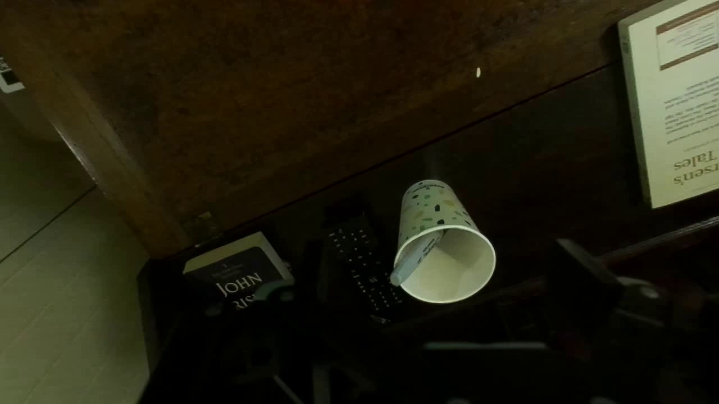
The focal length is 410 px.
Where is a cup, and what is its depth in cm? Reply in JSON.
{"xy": [432, 211], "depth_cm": 37.2}
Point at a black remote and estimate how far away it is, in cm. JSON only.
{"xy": [362, 264], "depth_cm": 47.1}
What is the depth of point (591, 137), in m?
0.42
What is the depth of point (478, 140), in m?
0.42
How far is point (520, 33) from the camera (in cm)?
37.0
